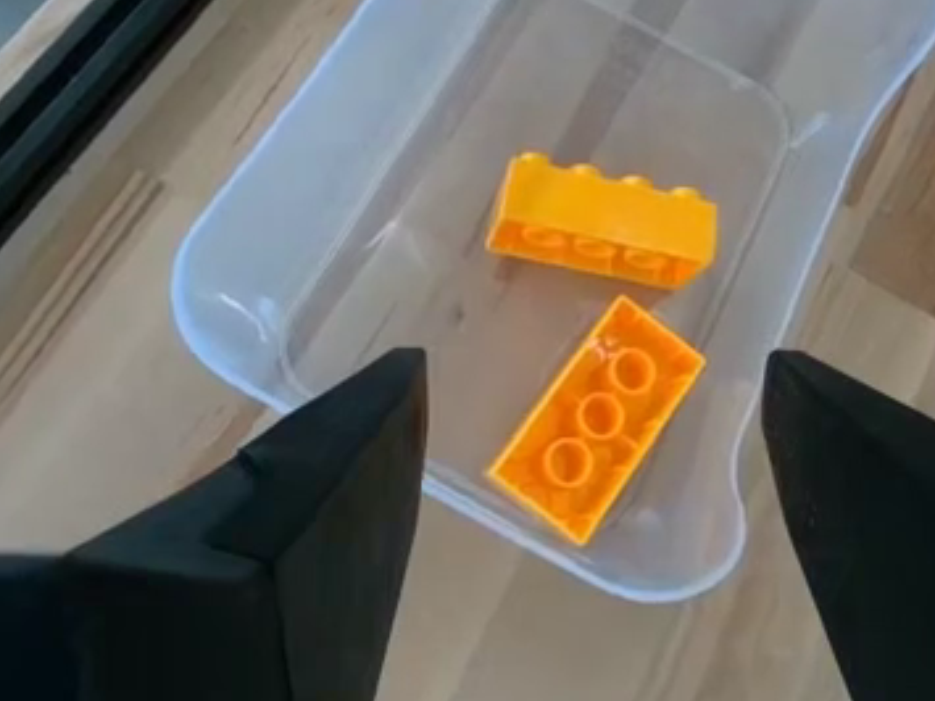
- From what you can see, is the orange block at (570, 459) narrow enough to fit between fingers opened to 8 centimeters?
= yes
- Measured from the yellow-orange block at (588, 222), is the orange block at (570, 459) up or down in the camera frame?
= down
